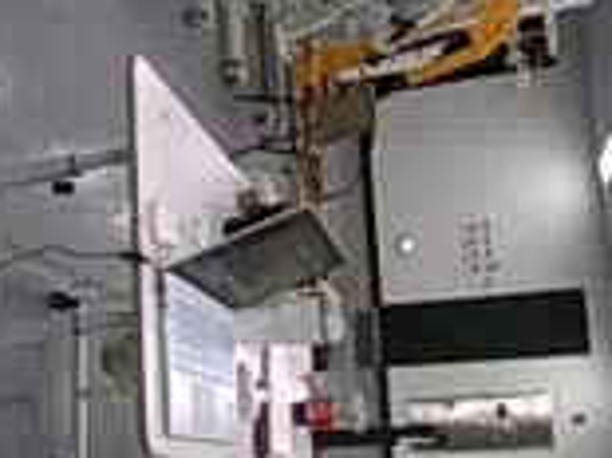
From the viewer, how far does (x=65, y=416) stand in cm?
237.5

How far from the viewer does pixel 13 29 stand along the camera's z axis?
7.812 feet

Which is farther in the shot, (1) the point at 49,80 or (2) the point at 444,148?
(2) the point at 444,148

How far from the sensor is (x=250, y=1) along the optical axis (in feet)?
17.078

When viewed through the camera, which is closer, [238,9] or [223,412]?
[223,412]

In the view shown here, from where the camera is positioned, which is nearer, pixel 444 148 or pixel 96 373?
pixel 96 373

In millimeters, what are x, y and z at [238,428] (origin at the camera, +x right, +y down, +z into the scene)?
(-124, 359, 1529)

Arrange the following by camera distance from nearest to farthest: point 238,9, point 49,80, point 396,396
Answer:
point 49,80
point 238,9
point 396,396

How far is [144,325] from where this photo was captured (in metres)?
1.155

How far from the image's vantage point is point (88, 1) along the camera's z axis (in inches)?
116.33

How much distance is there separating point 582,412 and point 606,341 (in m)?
0.638

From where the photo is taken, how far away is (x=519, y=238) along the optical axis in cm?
784.2

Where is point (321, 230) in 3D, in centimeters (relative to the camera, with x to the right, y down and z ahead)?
(1.7, 0.5, 132.3)

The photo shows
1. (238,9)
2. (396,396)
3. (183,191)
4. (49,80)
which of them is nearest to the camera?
(183,191)

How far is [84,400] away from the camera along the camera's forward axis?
7.724 feet

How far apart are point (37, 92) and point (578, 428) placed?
6.656m

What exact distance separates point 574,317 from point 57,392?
6161 millimetres

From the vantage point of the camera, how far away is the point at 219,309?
4.888ft

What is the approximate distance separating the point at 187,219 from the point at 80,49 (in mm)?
1639

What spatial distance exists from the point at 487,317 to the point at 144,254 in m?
6.892

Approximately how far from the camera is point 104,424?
2.651 metres

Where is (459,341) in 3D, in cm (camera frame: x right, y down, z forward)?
(128.6, 99.4, 779.9)

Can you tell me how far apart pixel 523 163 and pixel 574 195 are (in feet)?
1.621
